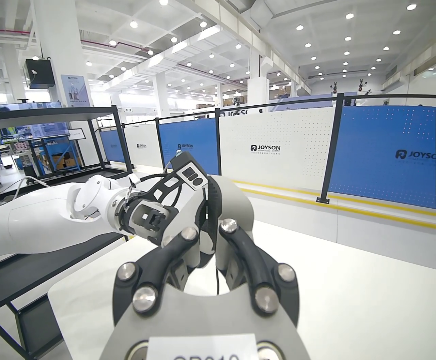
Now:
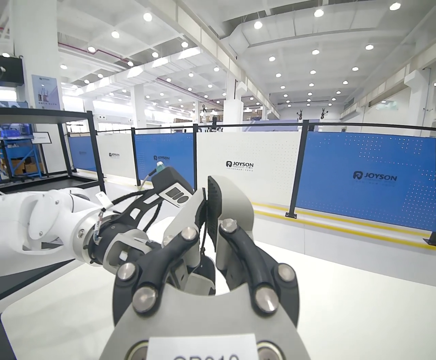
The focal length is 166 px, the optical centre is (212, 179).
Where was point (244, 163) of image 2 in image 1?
[270, 146]
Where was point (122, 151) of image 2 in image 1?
[148, 141]
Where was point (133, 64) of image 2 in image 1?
[153, 53]
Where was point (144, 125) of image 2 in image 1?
[167, 114]
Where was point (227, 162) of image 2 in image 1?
[252, 146]
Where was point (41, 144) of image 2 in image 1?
[76, 140]
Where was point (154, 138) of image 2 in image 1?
[178, 126]
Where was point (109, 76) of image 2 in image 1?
[131, 68]
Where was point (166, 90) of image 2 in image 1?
[187, 76]
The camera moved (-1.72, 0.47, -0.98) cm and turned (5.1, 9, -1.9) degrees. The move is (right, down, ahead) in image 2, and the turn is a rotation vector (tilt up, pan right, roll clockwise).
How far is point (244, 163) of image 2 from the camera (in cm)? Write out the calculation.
In image 1: (270, 146)
Lens distortion: small
Corrected for the turn = (270, 146) rotated by (-5.1, -9, 1.9) degrees = (242, 164)
Disparity in x = 242 − 244 = -2 px, too small to triangulate
Estimated depth ≈ 201.3 cm
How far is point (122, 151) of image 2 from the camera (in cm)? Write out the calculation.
In image 1: (148, 141)
Lens distortion: small
Corrected for the turn = (148, 141) rotated by (-5.1, -9, 1.9) degrees = (118, 151)
Disparity in x = 118 − 122 = -4 px, too small to triangulate
Estimated depth ≈ 268.0 cm
